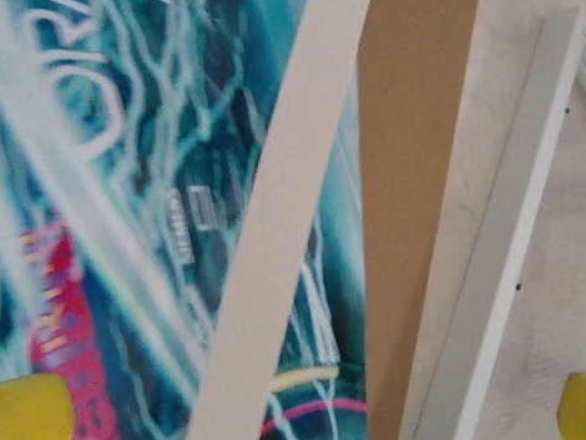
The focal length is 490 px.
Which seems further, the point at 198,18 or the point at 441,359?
the point at 441,359

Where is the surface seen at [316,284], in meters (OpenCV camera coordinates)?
(0.011, 0.031, 0.233)

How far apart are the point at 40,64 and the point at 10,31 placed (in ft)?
0.040

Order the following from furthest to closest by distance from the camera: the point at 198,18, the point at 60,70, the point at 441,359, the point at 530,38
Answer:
the point at 530,38
the point at 441,359
the point at 198,18
the point at 60,70

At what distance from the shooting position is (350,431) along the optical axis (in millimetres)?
251

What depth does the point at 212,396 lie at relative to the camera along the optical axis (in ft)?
0.585

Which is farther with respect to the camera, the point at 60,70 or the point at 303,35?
the point at 303,35

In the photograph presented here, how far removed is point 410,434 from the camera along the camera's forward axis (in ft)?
0.918

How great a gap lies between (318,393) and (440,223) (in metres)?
0.124

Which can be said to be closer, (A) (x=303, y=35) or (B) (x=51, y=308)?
(B) (x=51, y=308)

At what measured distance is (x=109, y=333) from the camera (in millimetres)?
178

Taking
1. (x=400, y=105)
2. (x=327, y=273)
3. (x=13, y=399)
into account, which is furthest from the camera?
(x=400, y=105)

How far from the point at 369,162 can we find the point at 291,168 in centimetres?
7.1

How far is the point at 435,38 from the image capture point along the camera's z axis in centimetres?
28.0

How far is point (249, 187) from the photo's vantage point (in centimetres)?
21.0

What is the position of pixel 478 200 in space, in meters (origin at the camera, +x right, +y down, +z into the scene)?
(0.120, -0.013, 0.313)

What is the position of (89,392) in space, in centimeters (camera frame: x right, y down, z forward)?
(-7.1, 6.0, 17.4)

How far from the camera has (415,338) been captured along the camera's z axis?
0.279 metres

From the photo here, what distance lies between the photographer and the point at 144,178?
183 mm

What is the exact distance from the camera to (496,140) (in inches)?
12.73

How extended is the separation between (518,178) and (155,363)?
25.0 cm

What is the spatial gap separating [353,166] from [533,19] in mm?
213

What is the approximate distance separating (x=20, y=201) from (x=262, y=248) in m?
0.083
